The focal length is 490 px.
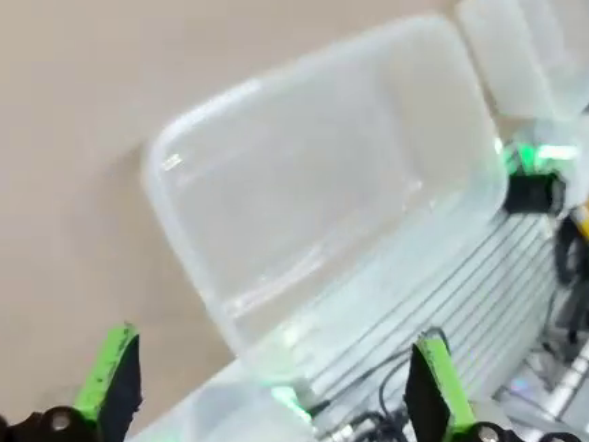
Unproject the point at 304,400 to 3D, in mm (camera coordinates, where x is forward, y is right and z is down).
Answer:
(643, 17, 243)

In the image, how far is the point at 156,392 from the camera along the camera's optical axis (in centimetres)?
40.5

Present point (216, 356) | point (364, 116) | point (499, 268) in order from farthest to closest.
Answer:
point (499, 268) → point (364, 116) → point (216, 356)

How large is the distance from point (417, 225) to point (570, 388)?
608 millimetres

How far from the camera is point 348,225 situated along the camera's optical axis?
504 millimetres

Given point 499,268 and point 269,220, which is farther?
point 499,268

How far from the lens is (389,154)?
53.1 cm

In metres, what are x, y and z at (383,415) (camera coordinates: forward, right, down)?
(0.713, 0.141, 0.297)

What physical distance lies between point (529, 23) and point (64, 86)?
2.237 feet

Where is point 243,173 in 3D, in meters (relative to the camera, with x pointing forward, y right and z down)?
(0.445, -0.046, -0.043)

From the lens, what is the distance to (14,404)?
343 mm

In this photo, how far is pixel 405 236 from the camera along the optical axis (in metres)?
0.544

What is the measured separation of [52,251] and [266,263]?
19.3 cm

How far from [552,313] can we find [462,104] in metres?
0.708

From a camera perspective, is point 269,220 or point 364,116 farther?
point 364,116

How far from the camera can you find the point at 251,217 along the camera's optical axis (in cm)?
44.9

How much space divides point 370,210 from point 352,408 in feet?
1.077

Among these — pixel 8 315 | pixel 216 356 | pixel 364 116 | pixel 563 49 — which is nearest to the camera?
pixel 8 315

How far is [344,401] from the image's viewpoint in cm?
67.7

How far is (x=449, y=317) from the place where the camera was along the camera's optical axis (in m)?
0.790

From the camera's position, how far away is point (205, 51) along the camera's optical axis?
426 millimetres

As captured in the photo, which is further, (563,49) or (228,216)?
(563,49)

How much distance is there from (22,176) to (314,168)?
0.270 m
